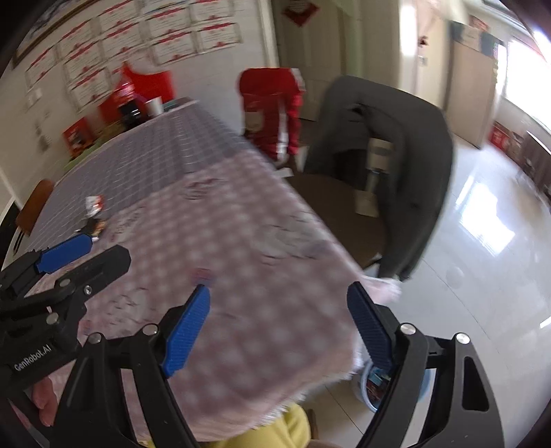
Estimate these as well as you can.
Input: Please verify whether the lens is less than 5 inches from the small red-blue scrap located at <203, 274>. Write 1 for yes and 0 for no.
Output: 0
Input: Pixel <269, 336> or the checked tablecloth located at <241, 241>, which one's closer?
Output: The nearer one is pixel <269, 336>.
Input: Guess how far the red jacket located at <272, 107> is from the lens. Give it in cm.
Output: I'd say 79.5 centimeters.
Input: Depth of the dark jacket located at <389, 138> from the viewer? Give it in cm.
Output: Approximately 49.5 centimeters.
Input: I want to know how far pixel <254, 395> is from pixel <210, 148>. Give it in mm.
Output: That's roughly 424 millimeters.
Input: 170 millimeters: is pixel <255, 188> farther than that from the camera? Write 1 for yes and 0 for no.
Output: 1
